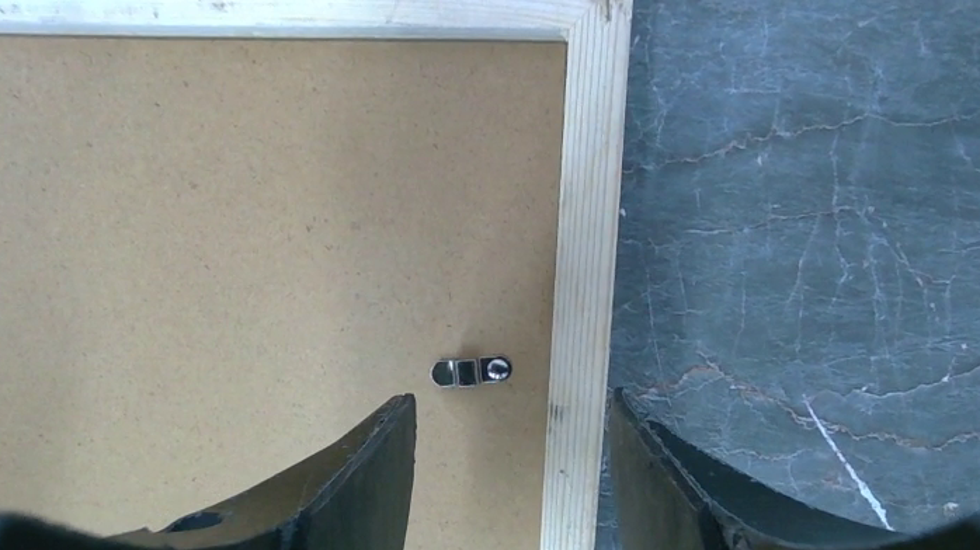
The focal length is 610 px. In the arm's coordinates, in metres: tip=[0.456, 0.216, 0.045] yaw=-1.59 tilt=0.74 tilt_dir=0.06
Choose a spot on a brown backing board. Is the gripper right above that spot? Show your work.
Brown backing board: pixel (242, 220)
Spot straight below the gripper: (519, 384)
Gap right in the image: about -0.079 m
Gap up in the image: about 0.046 m
Image right, in the arm's axes = (cos(yaw), sin(yaw)) = (cos(-1.59), sin(-1.59)) = (-0.019, -1.000)
Image up, in the arm's axes = (-sin(yaw), cos(yaw)) = (1.000, -0.019)
Move = gap right * image right + gap up * image up = -0.079 * (-0.019, -1.000) + 0.046 * (1.000, -0.019) = (0.048, 0.078) m
Goal = tip + move = (0.456, 0.216) + (0.048, 0.078) = (0.504, 0.294) m
Length of the move = sqrt(0.048^2 + 0.078^2) = 0.092 m
Lined up (within 0.02 m)? 0.092 >= 0.02, so no
